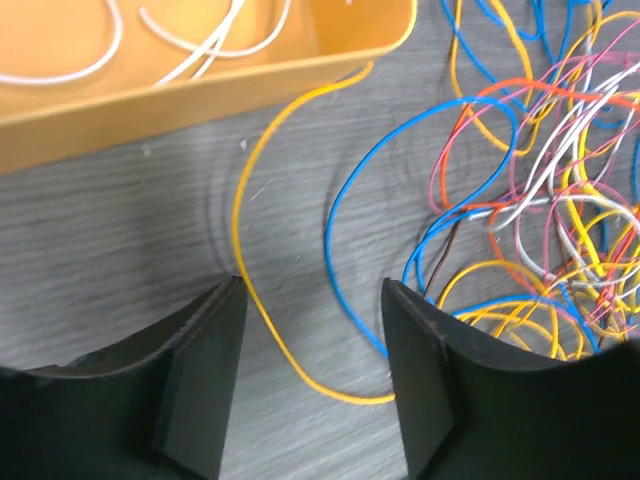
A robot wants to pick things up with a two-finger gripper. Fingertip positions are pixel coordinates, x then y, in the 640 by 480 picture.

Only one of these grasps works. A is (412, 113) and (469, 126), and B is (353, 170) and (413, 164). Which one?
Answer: A

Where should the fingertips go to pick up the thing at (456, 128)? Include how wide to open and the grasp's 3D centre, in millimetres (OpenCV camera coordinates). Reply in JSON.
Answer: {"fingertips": [[403, 164], [457, 160]], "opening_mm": 31, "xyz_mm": [50, -36, 178]}

